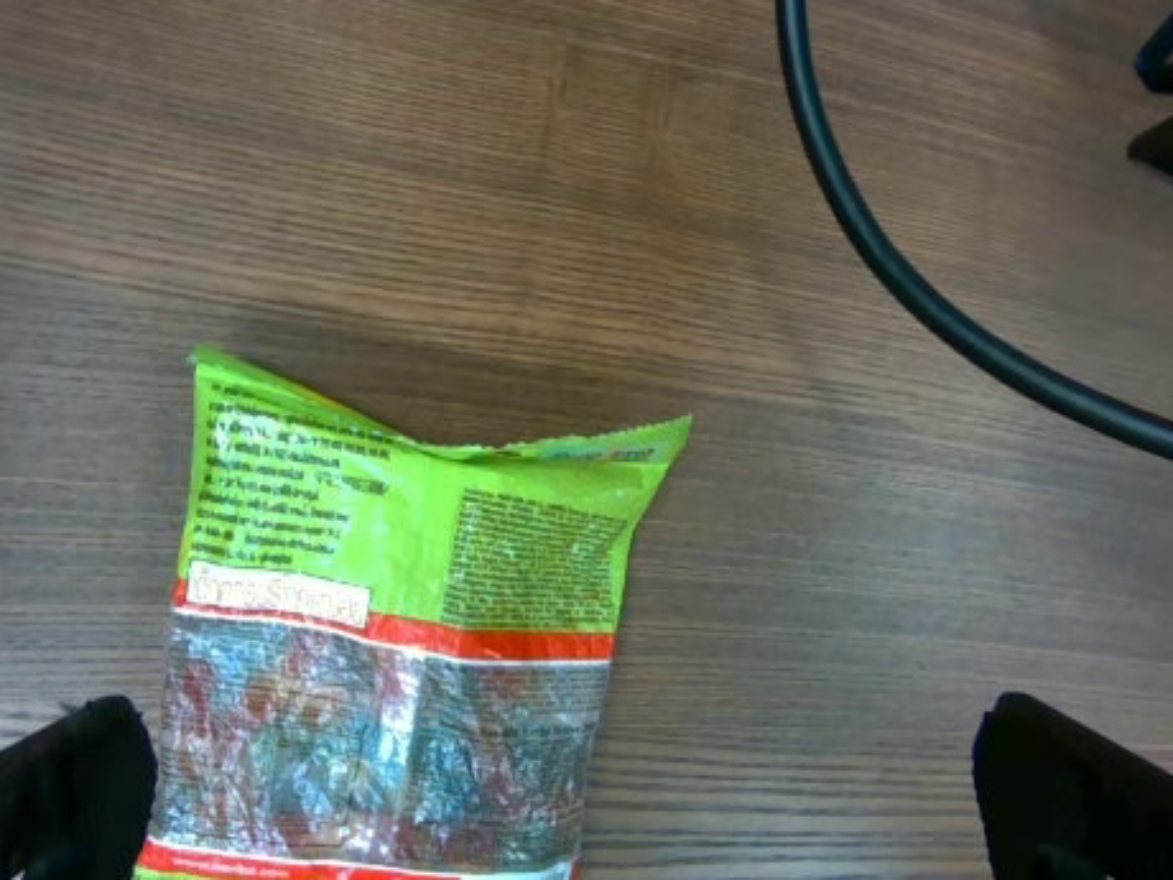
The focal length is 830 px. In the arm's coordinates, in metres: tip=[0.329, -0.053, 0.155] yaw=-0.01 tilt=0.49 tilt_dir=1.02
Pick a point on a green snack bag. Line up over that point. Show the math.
Green snack bag: pixel (399, 590)
Spot straight below the gripper: (431, 552)
Error right in the image ≈ -0.009 m
Error up in the image ≈ -0.011 m
Image right, in the arm's axes = (cos(yaw), sin(yaw)) = (cos(-0.01), sin(-0.01)) = (1.000, -0.010)
Image up, in the arm's axes = (-sin(yaw), cos(yaw)) = (0.010, 1.000)
Move = error right * image right + error up * image up = -0.009 * (1.000, -0.010) + (-0.011) * (0.010, 1.000) = (-0.009, -0.011) m
Goal = tip + move = (0.329, -0.053) + (-0.009, -0.011) = (0.320, -0.064) m
Length of the move = sqrt((-0.009)^2 + (-0.011)^2) = 0.014 m
Lined up to begin with (within 0.02 m)? 0.014 < 0.02, so yes
